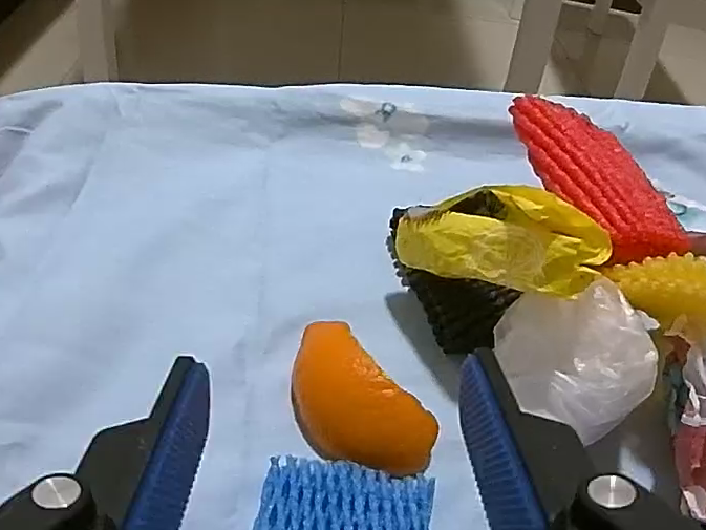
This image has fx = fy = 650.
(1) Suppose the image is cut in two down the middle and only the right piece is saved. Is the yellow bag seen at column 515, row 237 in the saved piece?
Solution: yes
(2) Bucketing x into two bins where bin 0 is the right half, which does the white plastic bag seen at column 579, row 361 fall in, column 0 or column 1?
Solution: column 0
